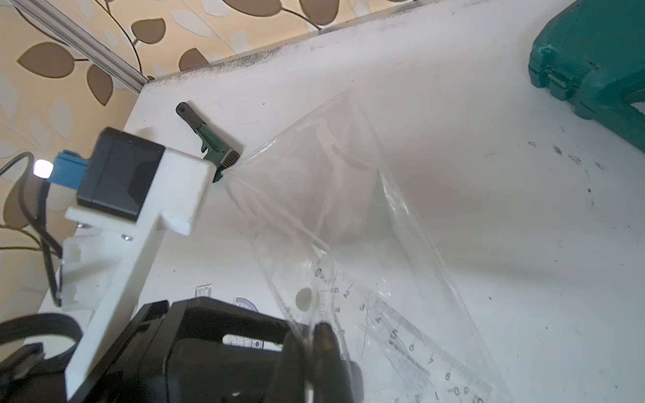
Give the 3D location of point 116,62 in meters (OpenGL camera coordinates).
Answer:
(-0.474, 0.298, -0.693)

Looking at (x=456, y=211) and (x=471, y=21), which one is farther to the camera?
(x=471, y=21)

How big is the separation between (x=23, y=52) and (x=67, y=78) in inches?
3.24

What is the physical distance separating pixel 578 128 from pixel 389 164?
16.6 cm

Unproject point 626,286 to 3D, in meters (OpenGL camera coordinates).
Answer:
(0.212, -0.054, -0.252)

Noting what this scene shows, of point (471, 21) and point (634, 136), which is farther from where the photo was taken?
point (471, 21)

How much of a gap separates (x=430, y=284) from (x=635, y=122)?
185 mm

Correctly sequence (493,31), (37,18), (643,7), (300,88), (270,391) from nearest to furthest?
(270,391) < (643,7) < (493,31) < (300,88) < (37,18)

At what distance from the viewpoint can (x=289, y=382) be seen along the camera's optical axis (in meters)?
0.078

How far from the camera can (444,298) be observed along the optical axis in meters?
0.298

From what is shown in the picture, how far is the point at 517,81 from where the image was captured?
1.093ft

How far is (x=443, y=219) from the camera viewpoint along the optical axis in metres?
0.323

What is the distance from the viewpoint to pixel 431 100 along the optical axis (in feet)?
1.220

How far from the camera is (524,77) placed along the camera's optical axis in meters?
0.331

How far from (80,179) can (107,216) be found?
0.067 feet

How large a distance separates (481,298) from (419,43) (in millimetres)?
287

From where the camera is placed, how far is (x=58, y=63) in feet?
2.066

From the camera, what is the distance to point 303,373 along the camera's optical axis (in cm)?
8.4

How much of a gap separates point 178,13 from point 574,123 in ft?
1.966

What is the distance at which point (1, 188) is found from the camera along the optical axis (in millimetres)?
580

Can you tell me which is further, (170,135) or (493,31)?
(170,135)

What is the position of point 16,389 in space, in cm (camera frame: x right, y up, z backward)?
(-12.5, -7.1, -13.5)

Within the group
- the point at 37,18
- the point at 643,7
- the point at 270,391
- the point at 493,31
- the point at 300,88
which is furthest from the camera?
the point at 37,18
